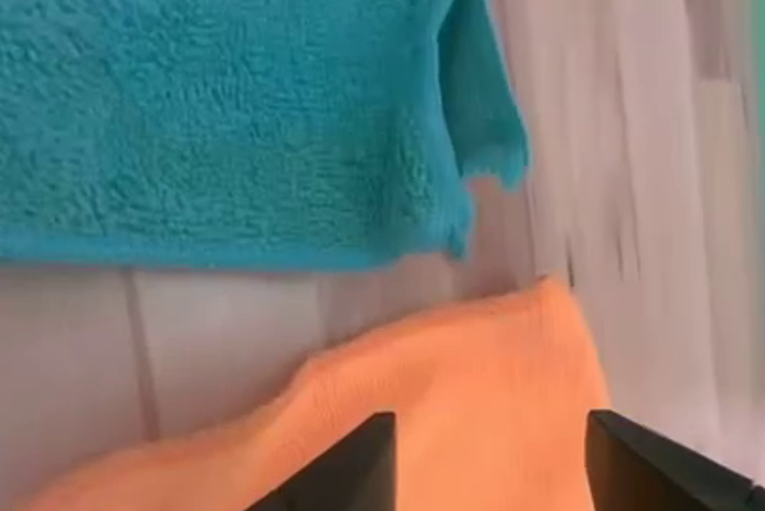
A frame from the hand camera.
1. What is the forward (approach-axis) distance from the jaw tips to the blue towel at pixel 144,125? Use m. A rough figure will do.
0.05 metres.
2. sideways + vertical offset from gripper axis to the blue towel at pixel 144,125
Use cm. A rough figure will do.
Left by 7 centimetres and up by 5 centimetres.
